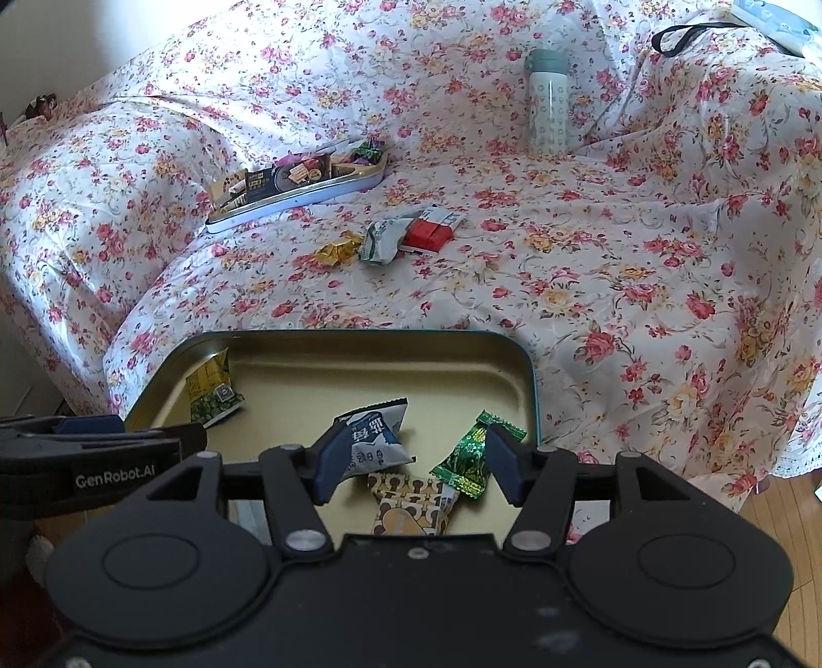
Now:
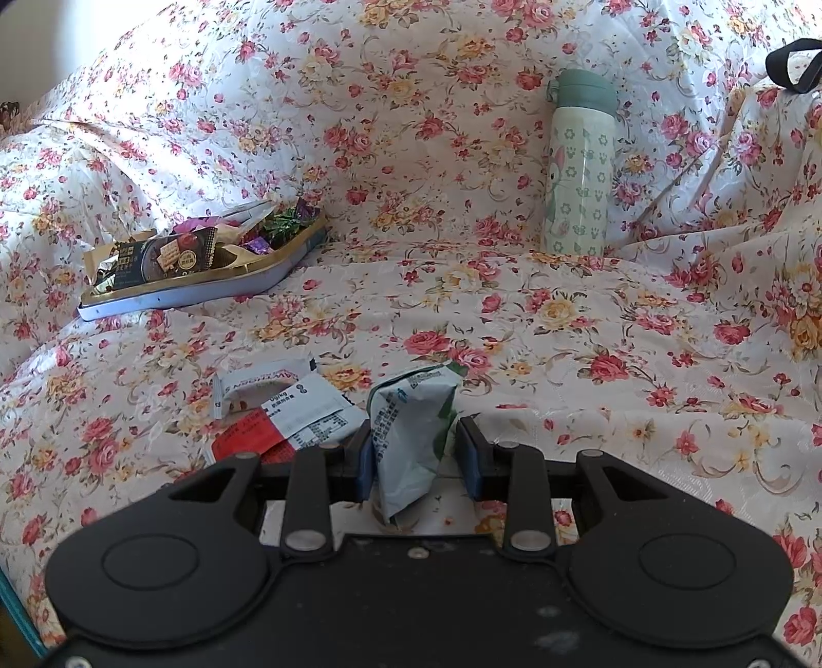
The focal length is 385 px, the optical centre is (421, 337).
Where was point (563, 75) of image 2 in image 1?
[534, 52]
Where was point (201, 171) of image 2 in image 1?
[280, 123]
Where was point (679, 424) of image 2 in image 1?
[601, 205]
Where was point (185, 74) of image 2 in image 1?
[276, 55]
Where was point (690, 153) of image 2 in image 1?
[614, 92]
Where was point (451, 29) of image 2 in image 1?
[467, 30]
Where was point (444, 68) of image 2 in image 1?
[462, 52]
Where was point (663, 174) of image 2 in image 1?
[599, 106]
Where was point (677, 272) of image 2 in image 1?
[610, 159]
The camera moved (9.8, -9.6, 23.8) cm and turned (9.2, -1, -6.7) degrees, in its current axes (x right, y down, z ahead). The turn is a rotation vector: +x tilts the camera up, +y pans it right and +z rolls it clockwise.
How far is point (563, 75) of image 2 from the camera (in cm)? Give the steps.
Match in image 1: (534, 52)
Lens distortion: too large to triangulate
Depth by eye: about 27.9 cm
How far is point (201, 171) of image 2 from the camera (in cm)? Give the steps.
Match in image 1: (280, 123)
Lens distortion: too large to triangulate
Depth by eye: about 44.3 cm
